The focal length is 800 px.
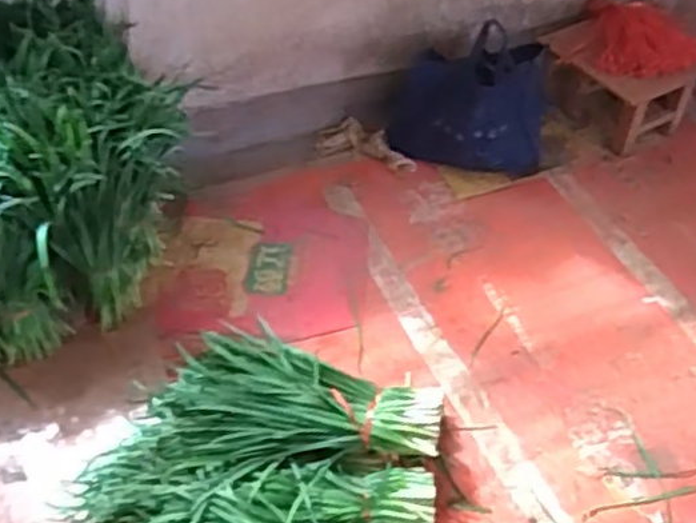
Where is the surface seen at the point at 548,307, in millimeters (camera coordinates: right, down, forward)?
(420, 96, 1642)

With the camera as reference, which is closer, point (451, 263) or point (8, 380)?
point (8, 380)

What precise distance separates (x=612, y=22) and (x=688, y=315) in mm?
728

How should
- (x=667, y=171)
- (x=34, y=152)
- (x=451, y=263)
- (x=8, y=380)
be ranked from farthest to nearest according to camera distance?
(x=667, y=171)
(x=451, y=263)
(x=8, y=380)
(x=34, y=152)

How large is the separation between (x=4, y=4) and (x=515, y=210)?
1099 millimetres

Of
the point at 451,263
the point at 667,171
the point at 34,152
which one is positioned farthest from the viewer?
the point at 667,171

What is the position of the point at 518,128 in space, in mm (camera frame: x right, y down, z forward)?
(402, -314, 1870)

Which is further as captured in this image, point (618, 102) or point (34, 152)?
point (618, 102)

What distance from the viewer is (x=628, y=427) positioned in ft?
4.665

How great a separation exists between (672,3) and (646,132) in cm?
33.3

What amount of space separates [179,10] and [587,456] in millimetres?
1195

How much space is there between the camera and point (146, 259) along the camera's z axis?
5.307 ft

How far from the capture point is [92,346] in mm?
1530

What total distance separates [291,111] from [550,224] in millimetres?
652

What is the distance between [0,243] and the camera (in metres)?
1.351

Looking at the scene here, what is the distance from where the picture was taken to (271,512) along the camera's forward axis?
1209mm

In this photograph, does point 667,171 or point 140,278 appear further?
point 667,171

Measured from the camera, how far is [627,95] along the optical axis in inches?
74.64

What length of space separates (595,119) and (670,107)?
28.3 cm

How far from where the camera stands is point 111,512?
1.275 meters

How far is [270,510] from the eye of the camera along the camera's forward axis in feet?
3.977

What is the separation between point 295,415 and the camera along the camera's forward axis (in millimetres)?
1307

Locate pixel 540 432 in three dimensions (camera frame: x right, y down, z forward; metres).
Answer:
(0.349, 0.310, 1.417)
